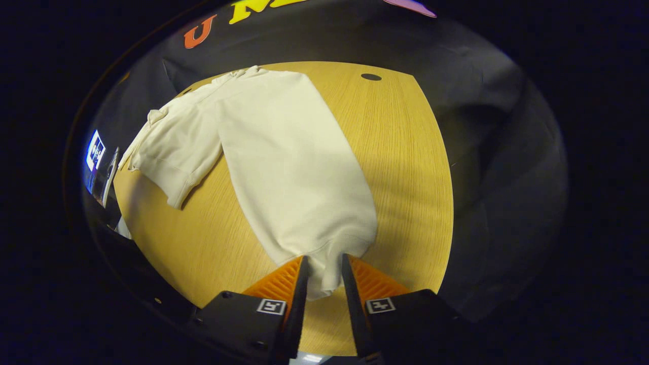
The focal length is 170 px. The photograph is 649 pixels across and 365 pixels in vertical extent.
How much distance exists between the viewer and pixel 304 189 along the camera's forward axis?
0.170 metres

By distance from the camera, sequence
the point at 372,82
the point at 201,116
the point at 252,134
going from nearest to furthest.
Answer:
the point at 252,134, the point at 201,116, the point at 372,82

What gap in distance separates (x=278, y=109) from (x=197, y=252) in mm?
272

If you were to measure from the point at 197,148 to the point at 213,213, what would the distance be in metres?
0.134

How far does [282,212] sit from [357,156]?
113 millimetres

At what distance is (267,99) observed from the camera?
25.3cm

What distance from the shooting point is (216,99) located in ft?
0.933

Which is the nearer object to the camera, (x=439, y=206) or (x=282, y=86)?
(x=439, y=206)

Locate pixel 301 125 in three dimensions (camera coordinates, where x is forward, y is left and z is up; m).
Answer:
(0.214, 0.033, 0.098)

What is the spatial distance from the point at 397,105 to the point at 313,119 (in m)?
0.166

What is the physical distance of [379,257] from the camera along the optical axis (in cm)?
13.9

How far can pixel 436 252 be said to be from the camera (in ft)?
0.443

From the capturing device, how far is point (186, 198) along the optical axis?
17.4 cm

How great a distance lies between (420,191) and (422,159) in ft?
0.185

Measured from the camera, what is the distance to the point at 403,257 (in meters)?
0.137

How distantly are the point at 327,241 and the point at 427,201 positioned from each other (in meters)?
0.125

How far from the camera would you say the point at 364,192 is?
0.169 metres

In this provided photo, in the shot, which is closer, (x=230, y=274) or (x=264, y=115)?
(x=230, y=274)

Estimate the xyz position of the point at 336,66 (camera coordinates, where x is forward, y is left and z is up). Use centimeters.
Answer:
(36.4, -3.5, 41.3)

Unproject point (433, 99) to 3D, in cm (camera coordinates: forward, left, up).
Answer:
(38.5, -36.9, 33.9)

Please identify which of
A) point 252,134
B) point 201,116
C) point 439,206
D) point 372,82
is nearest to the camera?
point 439,206

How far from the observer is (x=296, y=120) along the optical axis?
22.0 cm

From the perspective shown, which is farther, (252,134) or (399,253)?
(252,134)
